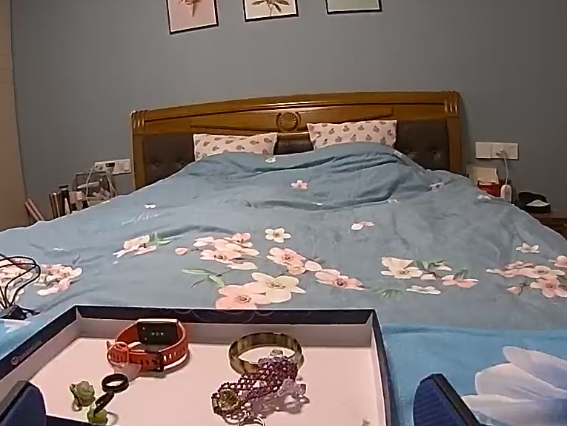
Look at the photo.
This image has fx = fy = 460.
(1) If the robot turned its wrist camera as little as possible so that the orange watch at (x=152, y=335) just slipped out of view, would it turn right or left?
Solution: Right
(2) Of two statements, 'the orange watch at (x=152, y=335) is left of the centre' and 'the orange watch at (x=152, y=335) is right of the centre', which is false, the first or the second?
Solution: The second
